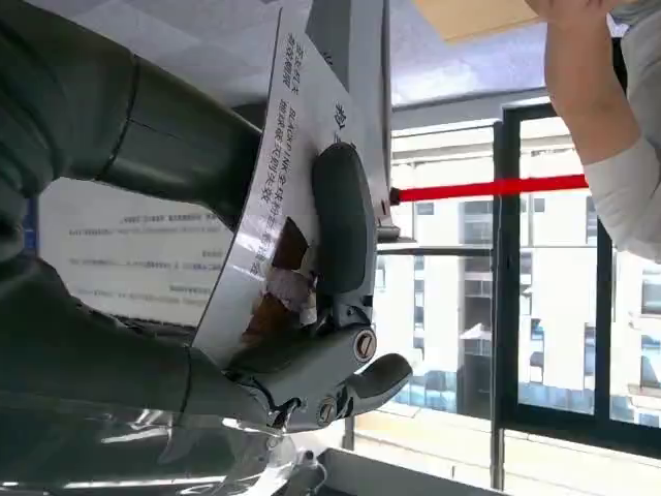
The z-distance from the camera to the surface at column 438, row 424 is three hundred sixty-six centimetres.
The distance from the surface at column 206, row 243 to the surface at column 438, row 424 is two hundred thirty-nine centimetres.
In camera coordinates, the surface at column 187, row 221 has a depth of three hundred fifty-eight centimetres.
The estimated depth of the surface at column 512, row 172 from the camera is three hundred forty centimetres.
